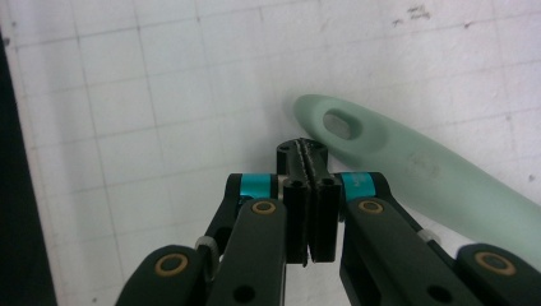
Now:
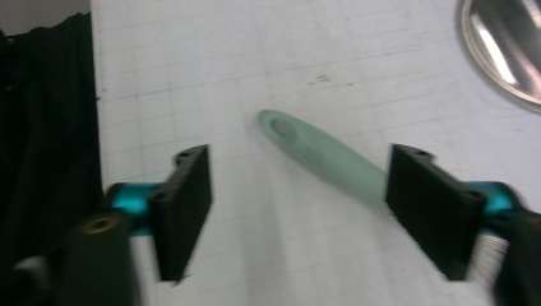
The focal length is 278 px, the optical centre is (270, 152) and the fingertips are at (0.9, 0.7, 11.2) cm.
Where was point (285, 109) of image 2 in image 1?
[347, 71]
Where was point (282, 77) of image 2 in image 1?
[346, 6]
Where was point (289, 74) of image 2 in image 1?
[358, 2]
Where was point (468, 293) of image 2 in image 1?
out of view
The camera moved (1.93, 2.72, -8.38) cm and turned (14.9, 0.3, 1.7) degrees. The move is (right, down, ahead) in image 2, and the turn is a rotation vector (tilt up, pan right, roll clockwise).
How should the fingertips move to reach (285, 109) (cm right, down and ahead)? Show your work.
Match in image 1: (347, 71)
Lens distortion: small
Corrected for the turn = (347, 71) rotated by (-14.9, -0.3, -1.7) degrees = (341, 143)
Disparity in x = 341 − 285 = 56 px
Pixels from centre = 341 − 270 = 71 px
Depth = (focal length × move right − pixels from centre × move ahead) ÷ disparity = (278 × 1.93 − 71 × (-8.38)) ÷ 56 = (536.54 − (-594.98)) ÷ 56 = 1131.52 ÷ 56 = 20.2 cm
Right of the camera = (x − centre x) × depth ÷ focal length = (285 − 270) × 20.2 ÷ 278 = 1.1 cm
Down from the camera = (y − centre y) × depth ÷ focal length = (109 − 152) × 20.2 ÷ 278 = -3.1 cm
Offset = (right, down, depth) − fingertips = (1.1, -3.1, 20.2) − (0.9, 0.7, 11.2) = (0.2, -3.8, 9.0) cm
Between the fingers? no
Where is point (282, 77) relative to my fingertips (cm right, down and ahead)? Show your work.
Match in image 1: (346, 6)
Lens distortion: small
Corrected for the turn = (346, 6) rotated by (-14.9, -0.3, -1.7) degrees = (335, 87)
Disparity in x = 335 − 282 = 53 px
Pixels from centre = 335 − 270 = 65 px
Depth = (focal length × move right − pixels from centre × move ahead) ÷ disparity = (278 × 1.93 − 65 × (-8.38)) ÷ 53 = (536.54 − (-544.7)) ÷ 53 = 1081.24 ÷ 53 = 20.4 cm
Right of the camera = (x − centre x) × depth ÷ focal length = (282 − 270) × 20.4 ÷ 278 = 0.9 cm
Down from the camera = (y − centre y) × depth ÷ focal length = (77 − 152) × 20.4 ÷ 278 = -5.5 cm
Offset = (right, down, depth) − fingertips = (0.9, -5.5, 20.4) − (0.9, 0.7, 11.2) = (0.0, -6.2, 9.2) cm
Between the fingers? no
